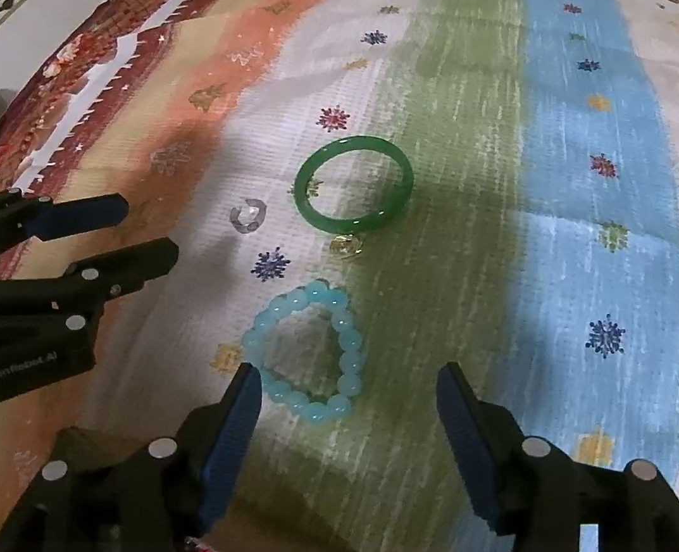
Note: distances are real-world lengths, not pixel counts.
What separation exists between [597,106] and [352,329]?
24.3 cm

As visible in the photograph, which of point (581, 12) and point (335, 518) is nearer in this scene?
point (335, 518)

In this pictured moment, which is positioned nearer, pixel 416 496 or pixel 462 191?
pixel 416 496

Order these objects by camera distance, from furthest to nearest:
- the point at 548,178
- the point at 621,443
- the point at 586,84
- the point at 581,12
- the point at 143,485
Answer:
the point at 581,12, the point at 586,84, the point at 548,178, the point at 621,443, the point at 143,485

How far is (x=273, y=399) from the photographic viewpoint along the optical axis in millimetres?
189

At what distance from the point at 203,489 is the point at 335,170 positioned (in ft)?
0.690

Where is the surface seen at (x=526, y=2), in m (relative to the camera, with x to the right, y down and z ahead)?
(0.192, -0.286, 0.296)

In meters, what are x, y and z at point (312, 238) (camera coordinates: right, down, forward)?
(-0.016, -0.022, 0.226)

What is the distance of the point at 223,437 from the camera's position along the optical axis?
0.084m

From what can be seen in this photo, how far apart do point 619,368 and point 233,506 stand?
0.206 m

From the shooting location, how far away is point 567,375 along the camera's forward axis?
0.162 meters

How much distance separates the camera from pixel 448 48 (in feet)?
0.916

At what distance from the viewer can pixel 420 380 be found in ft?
0.588

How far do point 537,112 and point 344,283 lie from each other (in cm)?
18.3

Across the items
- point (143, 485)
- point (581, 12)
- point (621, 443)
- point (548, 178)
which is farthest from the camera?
point (581, 12)

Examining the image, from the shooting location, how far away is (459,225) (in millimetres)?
210

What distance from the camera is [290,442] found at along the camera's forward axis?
0.588 feet

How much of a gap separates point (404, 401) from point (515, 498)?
11.4 centimetres

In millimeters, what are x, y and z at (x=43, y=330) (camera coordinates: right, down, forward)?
(-94, 17, 96)

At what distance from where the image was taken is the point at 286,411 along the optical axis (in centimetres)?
18.6

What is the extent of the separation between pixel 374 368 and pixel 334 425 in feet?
0.112

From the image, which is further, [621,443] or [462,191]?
[462,191]

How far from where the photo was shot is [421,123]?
0.249m
